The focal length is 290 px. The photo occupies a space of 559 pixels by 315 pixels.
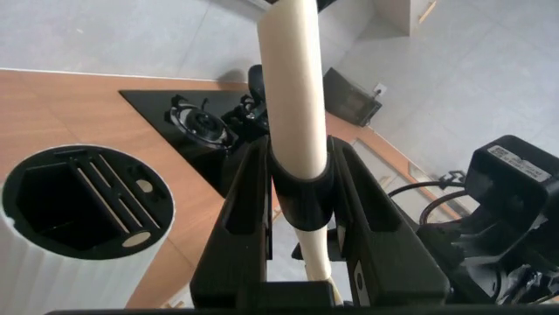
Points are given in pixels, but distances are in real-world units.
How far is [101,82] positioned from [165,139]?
0.767 feet

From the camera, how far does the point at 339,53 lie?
81.83 inches

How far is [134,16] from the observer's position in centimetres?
74.0

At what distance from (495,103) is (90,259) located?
2.243 metres

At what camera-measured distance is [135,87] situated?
82.3 cm

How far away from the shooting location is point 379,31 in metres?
2.032

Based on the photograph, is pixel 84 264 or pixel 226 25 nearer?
pixel 84 264

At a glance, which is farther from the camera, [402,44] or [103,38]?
[402,44]

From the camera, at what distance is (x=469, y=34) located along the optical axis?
1803 millimetres

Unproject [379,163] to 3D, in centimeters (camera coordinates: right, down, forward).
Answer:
(62.9, 1.2, 180.0)

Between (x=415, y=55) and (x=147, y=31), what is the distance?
1.784m

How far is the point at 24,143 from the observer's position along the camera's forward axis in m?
0.474

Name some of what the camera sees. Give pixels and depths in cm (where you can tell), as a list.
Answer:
- cream handle (295, 105)
- black stove (205, 122): 85.5 cm

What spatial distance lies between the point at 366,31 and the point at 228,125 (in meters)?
1.596

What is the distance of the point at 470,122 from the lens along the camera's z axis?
1.885m

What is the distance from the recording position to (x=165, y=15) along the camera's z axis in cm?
80.4

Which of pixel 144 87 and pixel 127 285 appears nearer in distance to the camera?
pixel 127 285

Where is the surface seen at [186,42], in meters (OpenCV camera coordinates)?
(-0.302, -0.387, 0.932)
